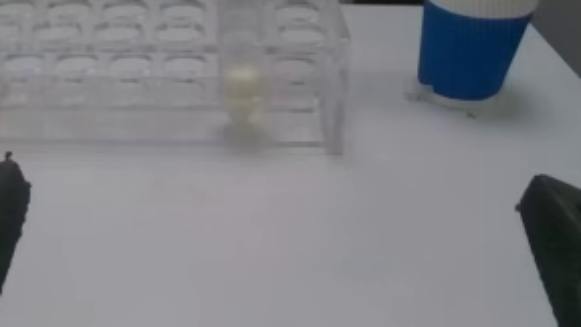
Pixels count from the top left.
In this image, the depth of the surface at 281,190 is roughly 38.4cm.
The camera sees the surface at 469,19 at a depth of 43.5cm.
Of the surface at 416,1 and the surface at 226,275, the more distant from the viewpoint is the surface at 416,1.
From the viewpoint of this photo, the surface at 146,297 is 30.8cm away.
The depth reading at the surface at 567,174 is 41.8cm.
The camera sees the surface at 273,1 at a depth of 43.5cm.
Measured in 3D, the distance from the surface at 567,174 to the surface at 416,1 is 221.5cm.
